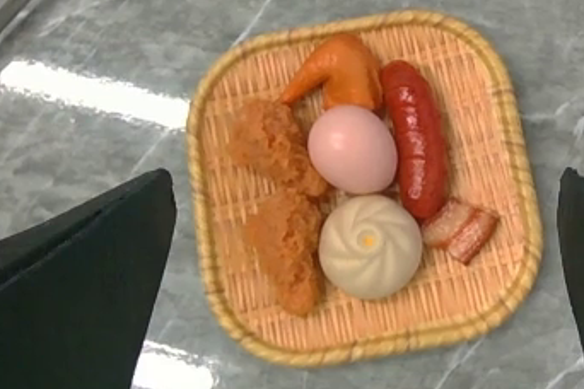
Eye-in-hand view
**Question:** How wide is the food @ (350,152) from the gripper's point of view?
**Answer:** approximately 2.0 inches

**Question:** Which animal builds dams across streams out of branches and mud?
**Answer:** Beavers build dams out of branches and mud.

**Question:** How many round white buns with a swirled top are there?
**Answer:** Just one.

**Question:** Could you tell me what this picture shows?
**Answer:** A woven tray holding several food items, which look like fried chicken, a chicken wing, an egg, a sausage, a bun and a piece of bacon, sits on a grey marbled surface between dark gripper fingers.

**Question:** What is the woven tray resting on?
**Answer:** The woven tray is resting on a grey marbled surface.

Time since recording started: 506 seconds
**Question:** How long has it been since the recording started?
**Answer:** It has been 506 seconds since the recording started.

